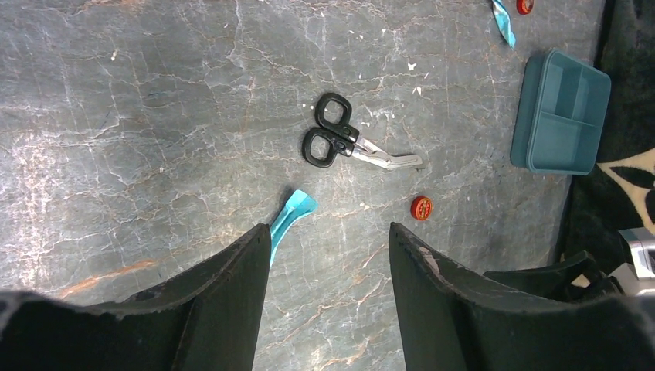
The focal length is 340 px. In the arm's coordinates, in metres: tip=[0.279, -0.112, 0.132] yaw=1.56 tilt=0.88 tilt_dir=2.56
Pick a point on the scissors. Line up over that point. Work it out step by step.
Scissors: pixel (348, 144)
Spot straight below the gripper: (240, 187)
Offset right in the image: about 0.096 m
Offset up in the image: about 0.029 m
Image right, in the arm's axes = (cos(yaw), sin(yaw)) = (cos(1.56), sin(1.56)) = (0.011, 1.000)
Image up, in the arm's axes = (-sin(yaw), cos(yaw)) = (-1.000, 0.011)
Move = offset right * image right + offset up * image up = 0.096 * (0.011, 1.000) + 0.029 * (-1.000, 0.011) = (-0.028, 0.096) m
New position = tip + move = (0.279, -0.112) + (-0.028, 0.096) = (0.251, -0.016) m
Length of the move = sqrt((-0.028)^2 + 0.096^2) = 0.100 m
Lined up before moving (within 0.02 m)? 0.100 >= 0.02, so no
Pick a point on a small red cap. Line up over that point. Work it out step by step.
Small red cap: pixel (422, 205)
Spot straight below the gripper: (240, 187)
Offset right in the image: about 0.192 m
Offset up in the image: about -0.038 m
Image right, in the arm's axes = (cos(yaw), sin(yaw)) = (cos(1.56), sin(1.56)) = (0.011, 1.000)
Image up, in the arm's axes = (-sin(yaw), cos(yaw)) = (-1.000, 0.011)
Move = offset right * image right + offset up * image up = 0.192 * (0.011, 1.000) + (-0.038) * (-1.000, 0.011) = (0.040, 0.192) m
New position = tip + move = (0.279, -0.112) + (0.040, 0.192) = (0.319, 0.080) m
Length of the move = sqrt(0.040^2 + 0.192^2) = 0.196 m
Lined up before moving (within 0.02 m)? 0.196 >= 0.02, so no
